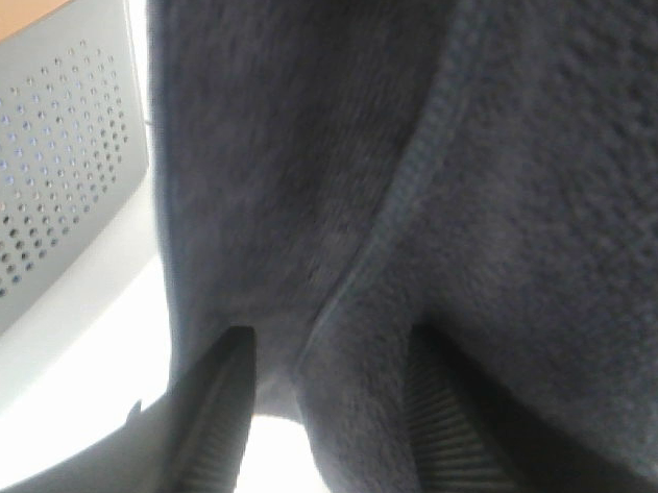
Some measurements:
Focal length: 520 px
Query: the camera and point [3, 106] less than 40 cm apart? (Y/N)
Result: Y
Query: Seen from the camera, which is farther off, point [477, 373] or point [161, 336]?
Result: Point [161, 336]
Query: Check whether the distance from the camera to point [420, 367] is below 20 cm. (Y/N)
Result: Y
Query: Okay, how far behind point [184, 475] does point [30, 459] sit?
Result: 21.6 cm
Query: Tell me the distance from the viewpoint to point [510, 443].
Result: 7.3 cm
